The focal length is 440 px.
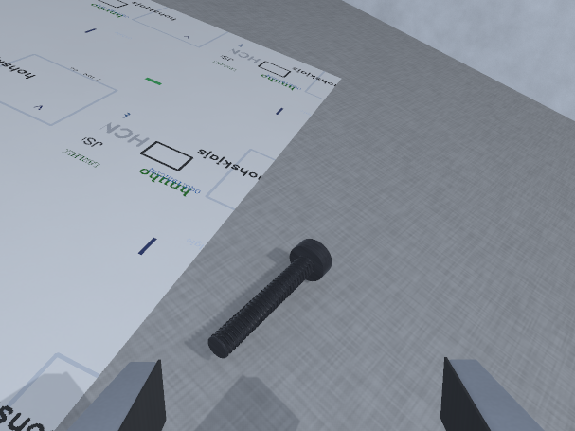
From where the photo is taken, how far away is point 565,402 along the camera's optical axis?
157mm

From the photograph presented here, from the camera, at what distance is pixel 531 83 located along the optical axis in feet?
1.72

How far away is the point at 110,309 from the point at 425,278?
0.12 m

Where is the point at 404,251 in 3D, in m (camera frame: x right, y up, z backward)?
(0.052, -0.016, -0.196)

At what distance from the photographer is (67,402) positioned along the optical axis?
11.8 centimetres

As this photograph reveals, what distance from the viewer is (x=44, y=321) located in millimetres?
133

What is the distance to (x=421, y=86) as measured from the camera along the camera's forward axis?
347mm

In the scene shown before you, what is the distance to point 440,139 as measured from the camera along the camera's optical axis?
0.940 feet

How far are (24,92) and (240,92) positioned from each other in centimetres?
11.2

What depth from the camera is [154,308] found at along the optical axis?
145mm

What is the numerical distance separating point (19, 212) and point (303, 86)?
0.626 ft

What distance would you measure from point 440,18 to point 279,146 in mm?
444

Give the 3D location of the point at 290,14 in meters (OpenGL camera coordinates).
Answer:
(0.003, 0.181, -0.397)

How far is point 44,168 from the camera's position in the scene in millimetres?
180
